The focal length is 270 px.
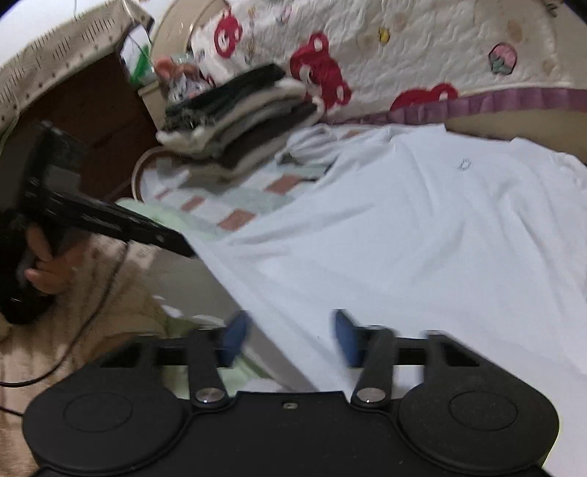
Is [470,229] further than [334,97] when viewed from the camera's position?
No

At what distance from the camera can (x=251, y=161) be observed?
0.631 metres

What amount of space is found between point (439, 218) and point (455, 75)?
15.10 inches

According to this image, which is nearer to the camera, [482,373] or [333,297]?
[482,373]

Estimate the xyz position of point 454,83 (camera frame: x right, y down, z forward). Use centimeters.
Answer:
(35.3, -36.2, 42.0)

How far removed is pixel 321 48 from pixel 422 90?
12.02 inches

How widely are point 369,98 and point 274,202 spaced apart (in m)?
0.409

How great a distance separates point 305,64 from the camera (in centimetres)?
66.8

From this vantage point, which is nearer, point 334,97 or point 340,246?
point 340,246

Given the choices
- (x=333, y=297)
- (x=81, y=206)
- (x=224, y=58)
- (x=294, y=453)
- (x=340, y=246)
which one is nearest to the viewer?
(x=294, y=453)

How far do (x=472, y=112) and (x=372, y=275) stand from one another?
0.473 m

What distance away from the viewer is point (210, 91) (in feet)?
1.699

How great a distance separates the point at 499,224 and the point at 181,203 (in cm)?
66.8

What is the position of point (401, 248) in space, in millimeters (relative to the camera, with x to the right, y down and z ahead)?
(129, -5, 294)

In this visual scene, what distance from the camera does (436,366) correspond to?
65mm

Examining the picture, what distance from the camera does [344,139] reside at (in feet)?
2.056

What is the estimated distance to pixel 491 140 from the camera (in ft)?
1.383

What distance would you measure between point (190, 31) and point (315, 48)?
0.937m

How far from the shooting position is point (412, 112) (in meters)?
0.547

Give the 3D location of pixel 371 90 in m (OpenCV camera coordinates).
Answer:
(0.211, -0.416, 0.587)

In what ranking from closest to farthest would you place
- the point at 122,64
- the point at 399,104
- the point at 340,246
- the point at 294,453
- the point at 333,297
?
the point at 294,453
the point at 333,297
the point at 340,246
the point at 399,104
the point at 122,64

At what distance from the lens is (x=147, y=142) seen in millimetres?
830

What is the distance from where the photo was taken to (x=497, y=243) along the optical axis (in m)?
0.244
